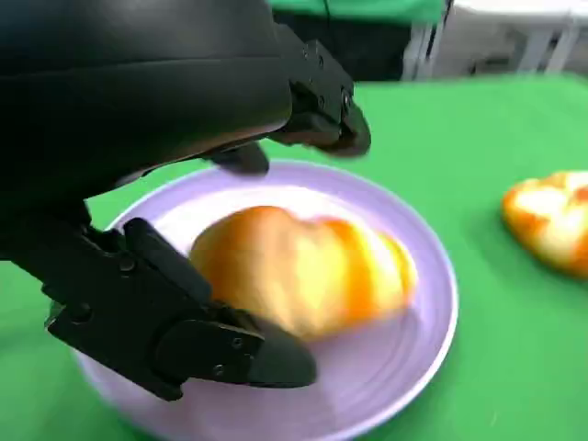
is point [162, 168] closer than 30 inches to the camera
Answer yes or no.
Yes.
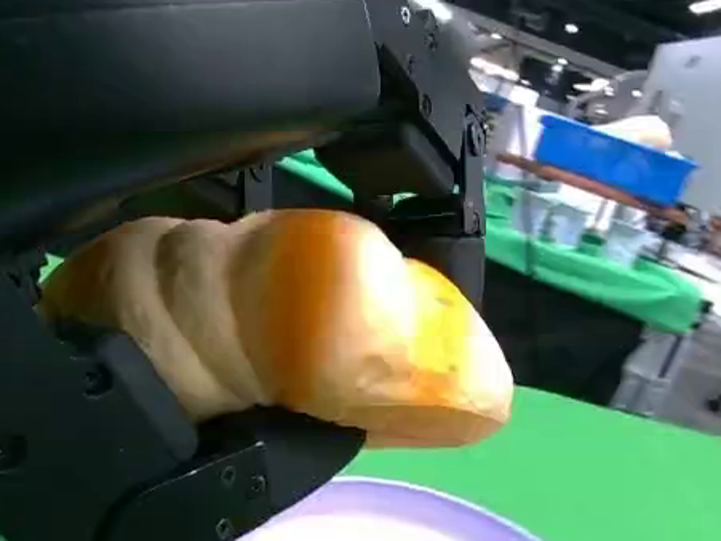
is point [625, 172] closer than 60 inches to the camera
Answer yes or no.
Yes.
